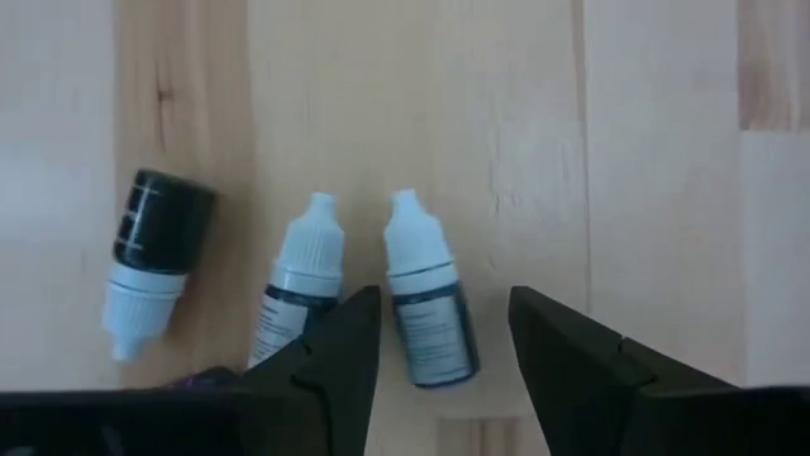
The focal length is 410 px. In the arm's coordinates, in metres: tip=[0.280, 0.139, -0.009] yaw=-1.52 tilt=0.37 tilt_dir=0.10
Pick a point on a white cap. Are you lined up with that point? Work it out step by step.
White cap: pixel (418, 248)
Where the gripper would land: (446, 301)
Error right in the picture ~ -0.007 m
Error up in the picture ~ 0.014 m
Picture right, in the arm's axes = (cos(yaw), sin(yaw)) = (cos(-1.52), sin(-1.52)) = (0.051, -0.999)
Picture up, in the arm's axes = (-sin(yaw), cos(yaw)) = (0.999, 0.051)
Move = error right * picture right + error up * picture up = -0.007 * (0.051, -0.999) + 0.014 * (0.999, 0.051) = (0.014, 0.008) m
Goal = tip + move = (0.280, 0.139) + (0.014, 0.008) = (0.294, 0.147) m
Distance to move = sqrt(0.014**2 + 0.008**2) = 0.016 m
Lined up (within 0.02 m)? 0.016 < 0.02, so yes
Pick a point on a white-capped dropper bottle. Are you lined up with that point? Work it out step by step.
White-capped dropper bottle: pixel (301, 291)
Where the gripper would land: (446, 301)
Error right in the picture ~ -0.036 m
Error up in the picture ~ 0.004 m
Picture right, in the arm's axes = (cos(yaw), sin(yaw)) = (cos(-1.52), sin(-1.52)) = (0.051, -0.999)
Picture up, in the arm's axes = (-sin(yaw), cos(yaw)) = (0.999, 0.051)
Move = error right * picture right + error up * picture up = -0.036 * (0.051, -0.999) + 0.004 * (0.999, 0.051) = (0.002, 0.036) m
Goal = tip + move = (0.280, 0.139) + (0.002, 0.036) = (0.282, 0.175) m
Distance to move = sqrt(0.002**2 + 0.036**2) = 0.036 m
Lined up (within 0.02 m)? 0.036 >= 0.02, so no
